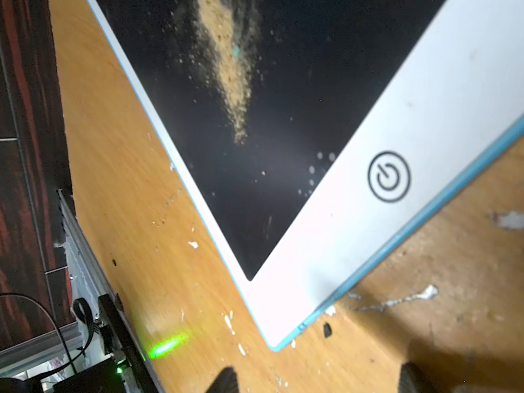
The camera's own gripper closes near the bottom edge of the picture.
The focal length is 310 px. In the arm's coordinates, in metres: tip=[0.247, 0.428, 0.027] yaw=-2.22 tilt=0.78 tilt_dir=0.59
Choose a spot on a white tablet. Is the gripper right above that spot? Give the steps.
White tablet: at (340, 65)
Going straight down, the gripper lands at: (350, 348)
Gap right in the image ≈ -0.004 m
Gap up in the image ≈ 0.088 m
Image right, in the arm's axes = (cos(yaw), sin(yaw)) = (cos(-2.22), sin(-2.22)) = (-0.605, -0.797)
Image up, in the arm's axes = (-sin(yaw), cos(yaw)) = (0.797, -0.605)
Move = gap right × image right + gap up × image up = -0.004 × (-0.605, -0.797) + 0.088 × (0.797, -0.605) = (0.073, -0.050) m
Target = tip + move = (0.247, 0.428) + (0.073, -0.050) = (0.320, 0.378) m
Distance to move = √(0.073² + (-0.050)²) = 0.088 m
Lined up (within 0.02 m)? 0.088 ≥ 0.02, so no
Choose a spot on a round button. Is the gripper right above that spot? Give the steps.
Round button: at (387, 171)
Going straight down, the gripper lands at: (350, 348)
Gap right in the image ≈ 0.012 m
Gap up in the image ≈ 0.060 m
Image right, in the arm's axes = (cos(yaw), sin(yaw)) = (cos(-2.22), sin(-2.22)) = (-0.605, -0.797)
Image up, in the arm's axes = (-sin(yaw), cos(yaw)) = (0.797, -0.605)
Move = gap right × image right + gap up × image up = 0.012 × (-0.605, -0.797) + 0.060 × (0.797, -0.605) = (0.041, -0.046) m
Target = tip + move = (0.247, 0.428) + (0.041, -0.046) = (0.288, 0.382) m
Distance to move = √(0.041² + (-0.046)²) = 0.062 m
Lined up (within 0.02 m)? 0.062 ≥ 0.02, so no
